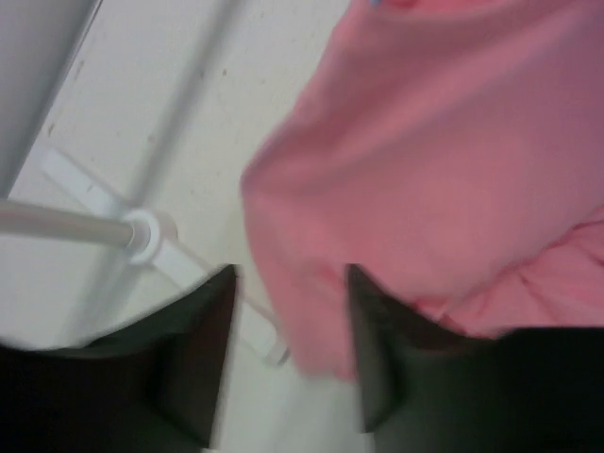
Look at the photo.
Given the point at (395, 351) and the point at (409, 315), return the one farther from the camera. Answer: The more distant is the point at (409, 315).
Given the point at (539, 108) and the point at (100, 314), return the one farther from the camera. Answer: The more distant is the point at (100, 314).
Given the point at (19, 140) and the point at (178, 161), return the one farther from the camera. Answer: The more distant is the point at (19, 140).
